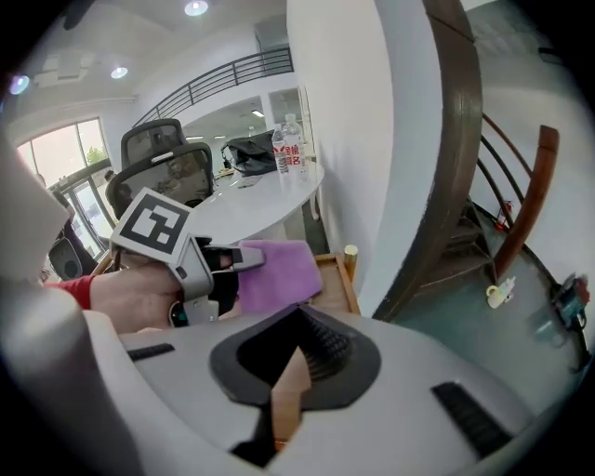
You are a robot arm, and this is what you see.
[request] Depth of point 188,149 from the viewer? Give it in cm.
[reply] approx. 46.7 centimetres
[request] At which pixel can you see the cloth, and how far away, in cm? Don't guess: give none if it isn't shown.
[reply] 279,274, 21.5 centimetres
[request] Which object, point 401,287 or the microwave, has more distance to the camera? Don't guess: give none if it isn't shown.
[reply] none
